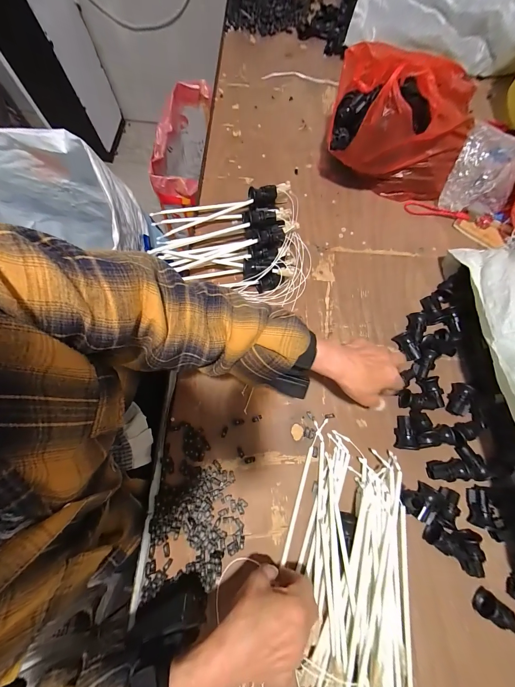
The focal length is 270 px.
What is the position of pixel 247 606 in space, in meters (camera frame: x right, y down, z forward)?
(-0.010, 0.262, 0.265)

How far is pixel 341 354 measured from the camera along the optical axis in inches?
12.40

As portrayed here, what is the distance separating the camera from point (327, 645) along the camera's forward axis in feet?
1.041

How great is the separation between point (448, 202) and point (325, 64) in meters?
0.455

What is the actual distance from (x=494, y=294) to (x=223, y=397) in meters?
0.428

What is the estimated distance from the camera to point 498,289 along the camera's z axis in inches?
15.30

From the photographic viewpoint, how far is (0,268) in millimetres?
166

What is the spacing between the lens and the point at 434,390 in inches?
15.81

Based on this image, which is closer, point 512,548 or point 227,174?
point 512,548

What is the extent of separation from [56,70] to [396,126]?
1227 mm

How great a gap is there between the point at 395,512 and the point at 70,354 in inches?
16.08

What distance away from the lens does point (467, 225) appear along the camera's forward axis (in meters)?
0.501

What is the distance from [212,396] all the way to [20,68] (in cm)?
140.3

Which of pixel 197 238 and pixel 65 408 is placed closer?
pixel 65 408

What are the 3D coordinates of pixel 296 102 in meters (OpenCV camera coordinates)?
(0.087, -0.530, 0.587)

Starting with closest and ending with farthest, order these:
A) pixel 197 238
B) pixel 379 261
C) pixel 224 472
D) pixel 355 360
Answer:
pixel 355 360
pixel 224 472
pixel 197 238
pixel 379 261

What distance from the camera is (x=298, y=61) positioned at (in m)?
0.624

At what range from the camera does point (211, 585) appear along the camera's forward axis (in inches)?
13.09

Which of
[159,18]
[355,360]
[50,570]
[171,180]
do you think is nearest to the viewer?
[50,570]

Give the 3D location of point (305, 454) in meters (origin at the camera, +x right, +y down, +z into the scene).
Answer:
(0.070, 0.162, 0.391)

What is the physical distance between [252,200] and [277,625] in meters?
0.560

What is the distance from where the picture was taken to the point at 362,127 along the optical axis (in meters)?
0.401
